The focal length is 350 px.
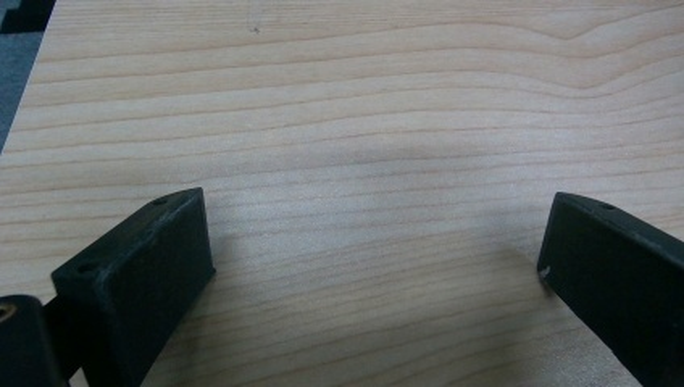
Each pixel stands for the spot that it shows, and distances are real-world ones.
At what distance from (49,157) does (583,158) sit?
180 millimetres

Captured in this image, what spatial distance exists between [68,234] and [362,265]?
0.09 meters

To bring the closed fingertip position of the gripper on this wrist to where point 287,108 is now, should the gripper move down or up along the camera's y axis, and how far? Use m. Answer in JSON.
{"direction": "up", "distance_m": 0.037}

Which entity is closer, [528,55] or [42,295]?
[42,295]

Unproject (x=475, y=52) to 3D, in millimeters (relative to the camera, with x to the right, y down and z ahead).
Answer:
(52, -55, 135)

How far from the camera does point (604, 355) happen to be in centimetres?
8.9

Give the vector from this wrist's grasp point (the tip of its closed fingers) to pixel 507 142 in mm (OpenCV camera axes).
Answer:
(47, -25, 7)

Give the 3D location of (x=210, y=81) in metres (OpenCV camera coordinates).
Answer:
(-0.049, -0.041, 0.129)

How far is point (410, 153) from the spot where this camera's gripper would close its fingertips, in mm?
25

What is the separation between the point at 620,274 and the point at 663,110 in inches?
3.85

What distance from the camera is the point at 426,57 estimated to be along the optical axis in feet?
0.44

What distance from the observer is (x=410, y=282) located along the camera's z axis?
102mm

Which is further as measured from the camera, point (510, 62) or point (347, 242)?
point (510, 62)

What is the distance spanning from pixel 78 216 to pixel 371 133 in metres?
0.10

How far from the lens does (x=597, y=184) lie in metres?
0.12

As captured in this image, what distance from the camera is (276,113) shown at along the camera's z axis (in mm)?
123

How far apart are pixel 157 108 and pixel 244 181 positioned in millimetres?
44

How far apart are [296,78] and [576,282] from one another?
107 mm

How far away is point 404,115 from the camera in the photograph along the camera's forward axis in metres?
0.12

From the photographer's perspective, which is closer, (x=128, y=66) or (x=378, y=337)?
(x=378, y=337)

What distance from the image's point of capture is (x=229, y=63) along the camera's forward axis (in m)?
0.13

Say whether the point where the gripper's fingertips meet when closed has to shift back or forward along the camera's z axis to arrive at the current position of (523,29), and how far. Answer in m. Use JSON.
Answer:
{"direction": "forward", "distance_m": 0.027}

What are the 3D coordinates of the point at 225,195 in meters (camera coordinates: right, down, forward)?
(-0.037, 0.001, 0.111)

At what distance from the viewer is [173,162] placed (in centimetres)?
11.5

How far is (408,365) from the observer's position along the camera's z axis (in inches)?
3.67
